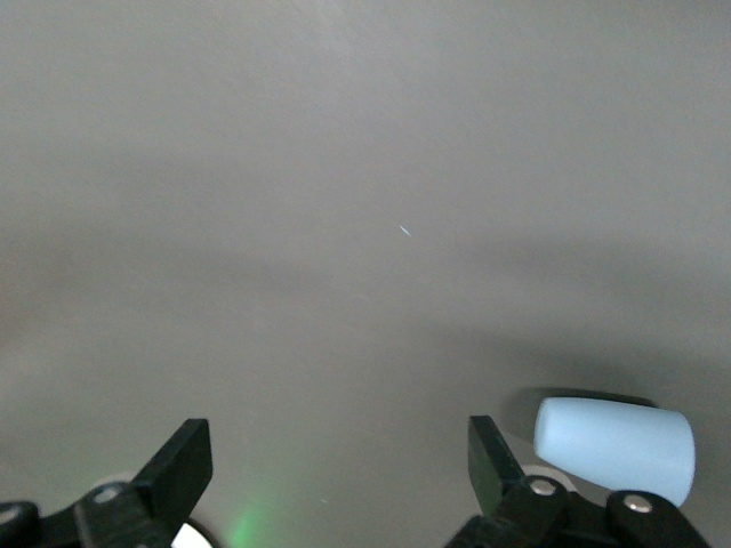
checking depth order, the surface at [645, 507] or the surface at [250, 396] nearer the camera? the surface at [645, 507]
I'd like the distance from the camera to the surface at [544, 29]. approx. 317 millimeters
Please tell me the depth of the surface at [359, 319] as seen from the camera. approx. 432 millimeters
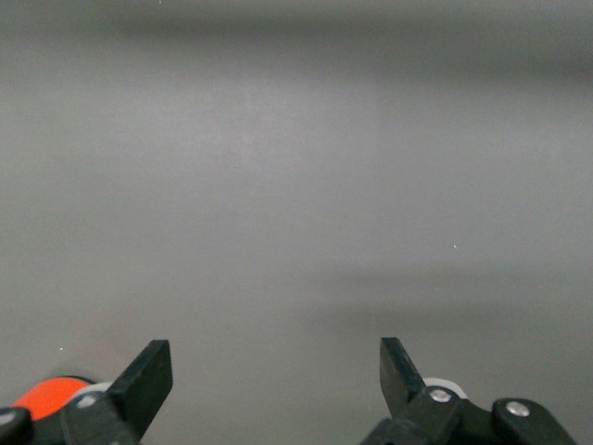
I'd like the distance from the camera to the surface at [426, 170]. approx. 584 millimeters
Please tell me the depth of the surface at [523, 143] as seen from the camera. approx. 574 millimeters
